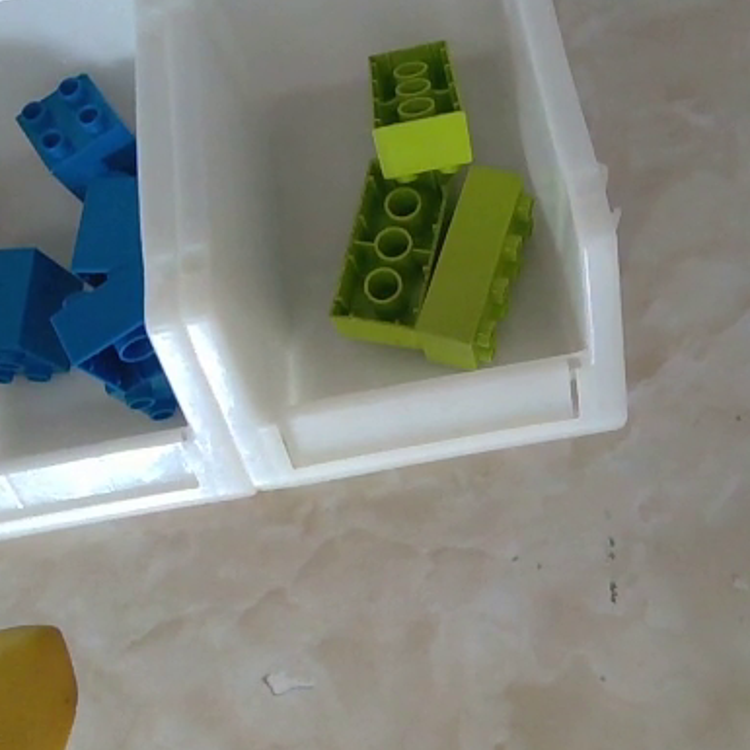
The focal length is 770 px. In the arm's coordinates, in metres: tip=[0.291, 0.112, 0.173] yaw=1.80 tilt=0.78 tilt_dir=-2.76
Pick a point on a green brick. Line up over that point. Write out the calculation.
Green brick: at (491, 223)
Spot straight below the gripper: (523, 643)
Error right in the picture ≈ -0.005 m
Error up in the picture ≈ 0.135 m
Picture right, in the arm's axes = (cos(yaw), sin(yaw)) = (cos(1.80), sin(1.80)) = (-0.227, 0.974)
Picture up, in the arm's axes = (-sin(yaw), cos(yaw)) = (-0.974, -0.227)
Move = error right · picture right + error up · picture up = -0.005 · (-0.227, 0.974) + 0.135 · (-0.974, -0.227) = (-0.130, -0.036) m
Goal = tip + move = (0.291, 0.112) + (-0.130, -0.036) = (0.161, 0.076) m
Distance to move = √((-0.130)² + (-0.036)²) = 0.135 m
Already lined up (within 0.02 m)? 0.135 ≥ 0.02, so no
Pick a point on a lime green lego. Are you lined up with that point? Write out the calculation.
Lime green lego: at (421, 135)
Spot straight below the gripper: (523, 643)
Error right in the picture ≈ -0.025 m
Error up in the picture ≈ 0.161 m
Picture right, in the arm's axes = (cos(yaw), sin(yaw)) = (cos(1.80), sin(1.80)) = (-0.227, 0.974)
Picture up, in the arm's axes = (-sin(yaw), cos(yaw)) = (-0.974, -0.227)
Move = error right · picture right + error up · picture up = -0.025 · (-0.227, 0.974) + 0.161 · (-0.974, -0.227) = (-0.151, -0.061) m
Goal = tip + move = (0.291, 0.112) + (-0.151, -0.061) = (0.140, 0.051) m
Distance to move = √((-0.151)² + (-0.061)²) = 0.163 m
Lined up (within 0.02 m)? 0.163 ≥ 0.02, so no
